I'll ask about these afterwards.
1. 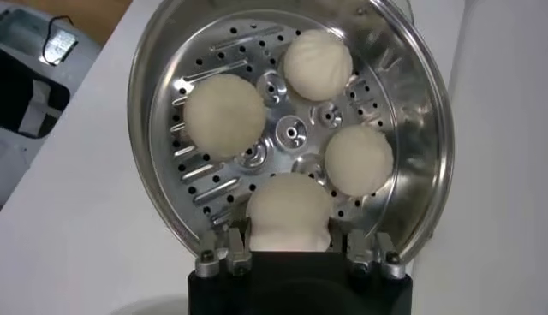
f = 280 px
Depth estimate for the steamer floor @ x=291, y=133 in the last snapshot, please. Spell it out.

Three hundred six millimetres.

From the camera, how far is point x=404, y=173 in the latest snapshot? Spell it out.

Three hundred twenty-six millimetres.

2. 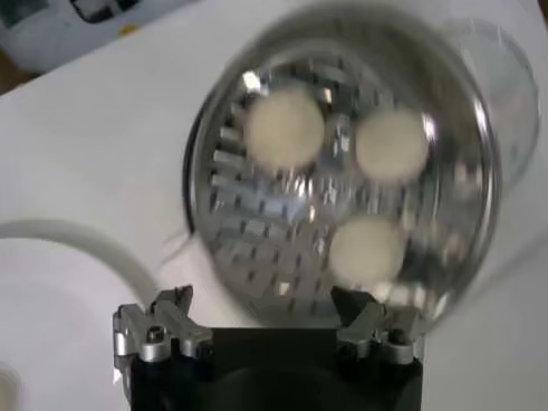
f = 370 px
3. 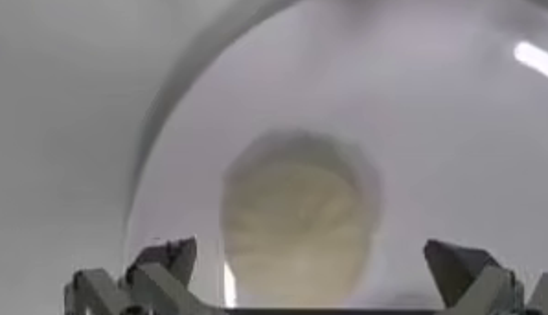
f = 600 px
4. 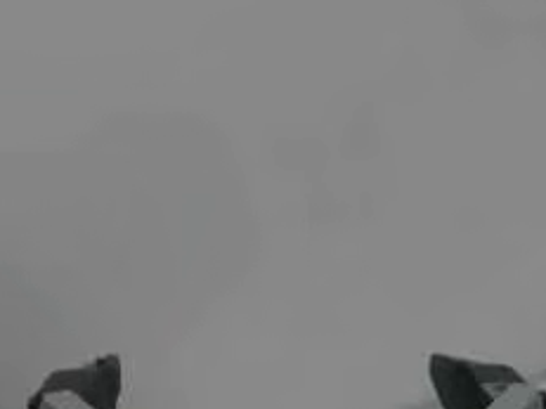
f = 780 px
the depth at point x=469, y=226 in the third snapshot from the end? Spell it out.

Three hundred eighty millimetres.

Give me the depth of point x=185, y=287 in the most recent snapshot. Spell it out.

Six hundred sixty-one millimetres.

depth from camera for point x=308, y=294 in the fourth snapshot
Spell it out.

Six hundred fifty-four millimetres.

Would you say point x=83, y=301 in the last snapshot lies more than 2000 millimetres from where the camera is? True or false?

False.

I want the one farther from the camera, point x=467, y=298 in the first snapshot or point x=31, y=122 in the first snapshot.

Point x=31, y=122 in the first snapshot.

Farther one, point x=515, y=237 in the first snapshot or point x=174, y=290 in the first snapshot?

Point x=515, y=237 in the first snapshot.

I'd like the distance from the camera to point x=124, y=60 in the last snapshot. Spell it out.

Six hundred thirty-nine millimetres.

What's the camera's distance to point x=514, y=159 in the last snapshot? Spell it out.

Six hundred twenty-eight millimetres.

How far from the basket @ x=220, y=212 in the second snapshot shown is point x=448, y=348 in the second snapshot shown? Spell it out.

Four hundred forty-four millimetres.

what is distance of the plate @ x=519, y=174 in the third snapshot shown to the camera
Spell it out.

Three hundred forty-eight millimetres.

